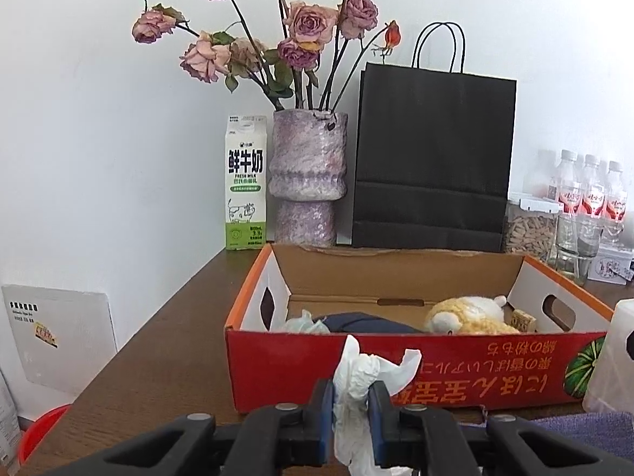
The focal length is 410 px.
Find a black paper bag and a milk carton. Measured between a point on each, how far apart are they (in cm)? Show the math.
Black paper bag: at (431, 159), depth ≈ 63.0 cm
Milk carton: at (245, 181), depth ≈ 65.9 cm
Difference across the image ≈ 31.3 cm
Depth difference = 65.9 − 63.0 = 2.9 cm
Distance = √(difference across the image² + depth difference²) = √(31.3² + 2.9²) = 31.4 cm
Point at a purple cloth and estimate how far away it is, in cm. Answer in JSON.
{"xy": [588, 431], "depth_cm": 23.3}
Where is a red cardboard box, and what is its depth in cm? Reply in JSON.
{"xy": [463, 376], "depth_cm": 28.3}
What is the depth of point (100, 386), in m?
0.302
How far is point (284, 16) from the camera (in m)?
0.485
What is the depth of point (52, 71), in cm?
65.2
